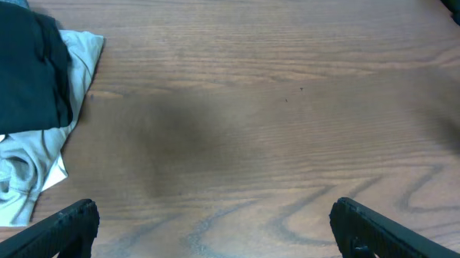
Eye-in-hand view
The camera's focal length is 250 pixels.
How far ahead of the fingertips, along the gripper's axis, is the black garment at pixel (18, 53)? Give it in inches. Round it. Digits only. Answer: 8
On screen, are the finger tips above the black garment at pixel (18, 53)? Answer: no
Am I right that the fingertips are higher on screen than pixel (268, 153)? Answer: no
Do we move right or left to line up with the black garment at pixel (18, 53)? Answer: left
